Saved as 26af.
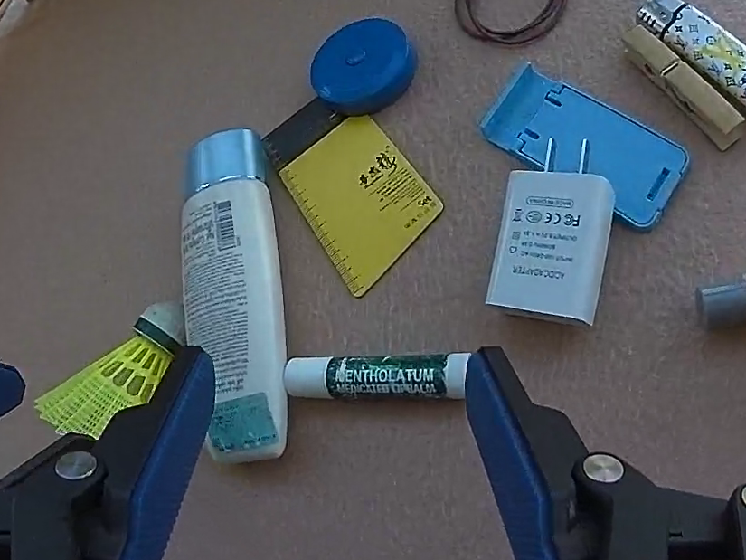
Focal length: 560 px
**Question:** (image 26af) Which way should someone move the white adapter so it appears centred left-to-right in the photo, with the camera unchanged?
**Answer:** left

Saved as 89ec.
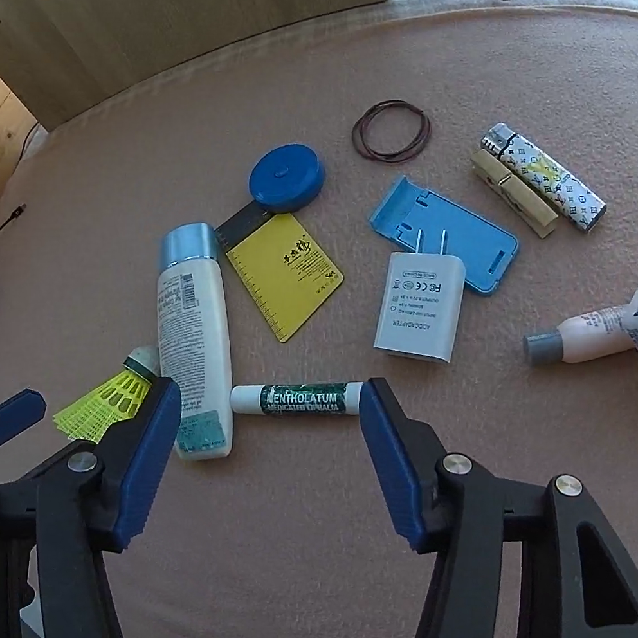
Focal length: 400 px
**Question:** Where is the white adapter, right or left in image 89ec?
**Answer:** right

